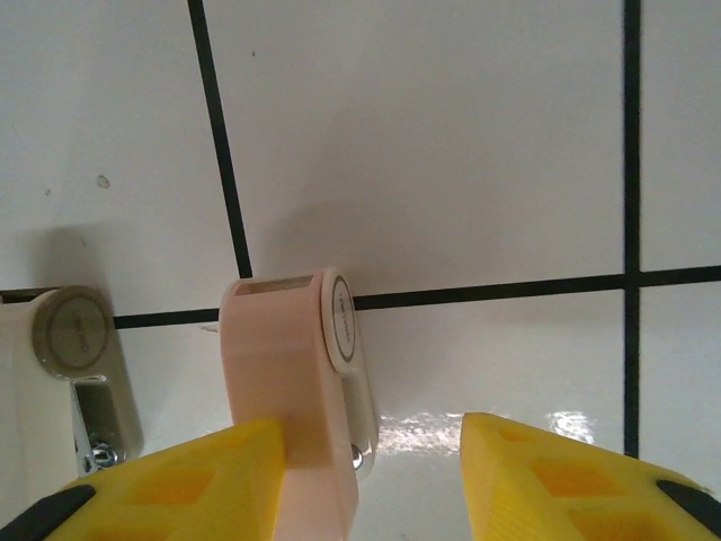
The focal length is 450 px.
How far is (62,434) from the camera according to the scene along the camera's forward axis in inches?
4.54

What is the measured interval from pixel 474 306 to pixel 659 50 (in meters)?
0.071

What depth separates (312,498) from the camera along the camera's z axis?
0.311 feet

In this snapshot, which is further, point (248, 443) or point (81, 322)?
point (81, 322)

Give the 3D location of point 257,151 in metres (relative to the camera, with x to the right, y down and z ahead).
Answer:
(-0.027, -0.032, 0.116)

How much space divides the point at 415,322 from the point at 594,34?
80 millimetres

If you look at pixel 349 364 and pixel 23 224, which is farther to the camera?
pixel 23 224

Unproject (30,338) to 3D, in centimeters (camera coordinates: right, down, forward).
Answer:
(-8.1, 1.6, 10.8)

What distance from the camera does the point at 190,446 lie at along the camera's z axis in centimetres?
7.7

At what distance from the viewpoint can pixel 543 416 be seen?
12.1cm

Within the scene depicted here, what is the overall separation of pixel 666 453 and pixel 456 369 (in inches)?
2.37

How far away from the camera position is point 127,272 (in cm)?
13.0

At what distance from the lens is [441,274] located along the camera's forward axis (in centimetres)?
11.6

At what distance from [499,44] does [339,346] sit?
7.9 cm

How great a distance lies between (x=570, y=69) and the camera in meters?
0.101

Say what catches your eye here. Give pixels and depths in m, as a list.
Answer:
- soft glare (573, 426): 0.121 m

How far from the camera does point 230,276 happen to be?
125mm

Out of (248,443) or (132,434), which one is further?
(132,434)
